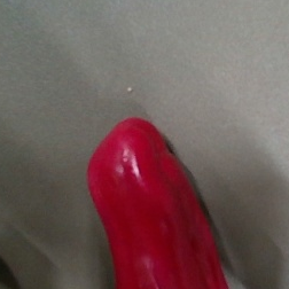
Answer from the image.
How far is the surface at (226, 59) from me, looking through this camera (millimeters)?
145
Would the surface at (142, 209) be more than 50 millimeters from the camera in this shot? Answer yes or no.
yes
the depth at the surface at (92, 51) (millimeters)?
150
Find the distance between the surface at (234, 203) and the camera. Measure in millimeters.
152
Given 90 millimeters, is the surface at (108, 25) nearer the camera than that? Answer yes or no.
no
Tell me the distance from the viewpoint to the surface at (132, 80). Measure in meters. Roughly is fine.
0.15
